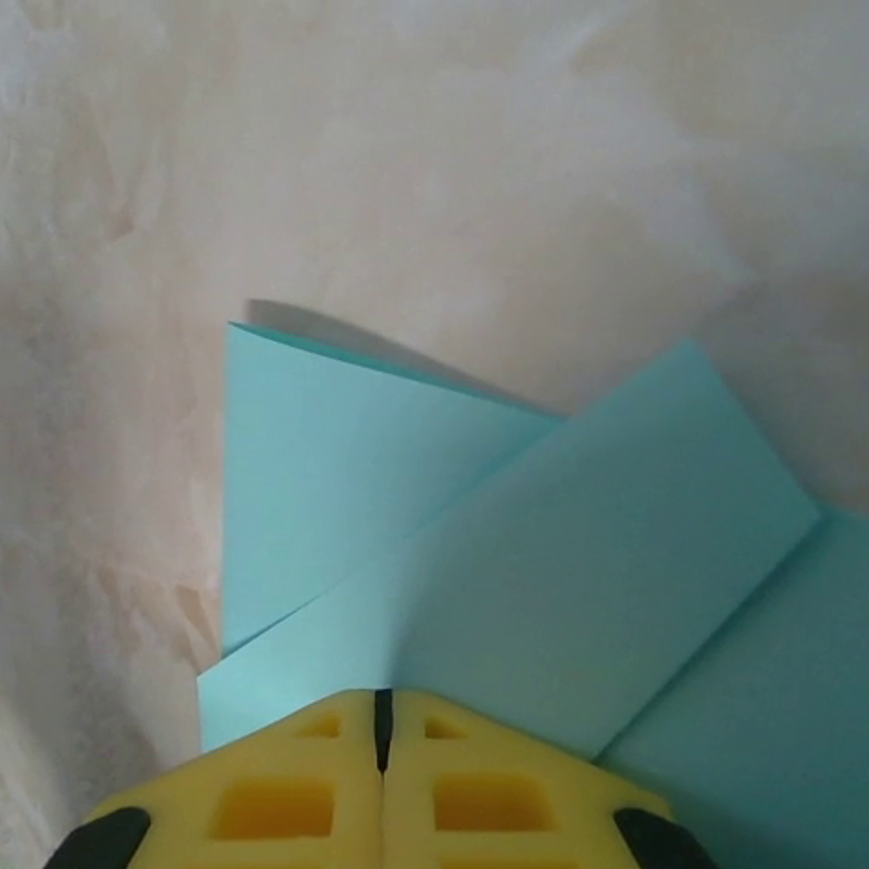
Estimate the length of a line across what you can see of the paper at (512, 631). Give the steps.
True span ~ 3.0 cm
Endpoints: (435, 520), (596, 751)
Apparent span = sqrt((596 - 435)**2 + (751 - 520)**2) = 282 px
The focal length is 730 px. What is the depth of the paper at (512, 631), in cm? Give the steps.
Depth = focal length * true span / apparent span = 730 * 3.0 / 282 = 7.8 cm
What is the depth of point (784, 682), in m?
0.060
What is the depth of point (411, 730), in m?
0.078
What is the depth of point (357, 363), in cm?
9.0
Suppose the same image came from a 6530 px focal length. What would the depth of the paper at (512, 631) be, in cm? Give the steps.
Depth = focal length * true span / apparent span = 6530 * 3.0 / 282 = 69.5 cm
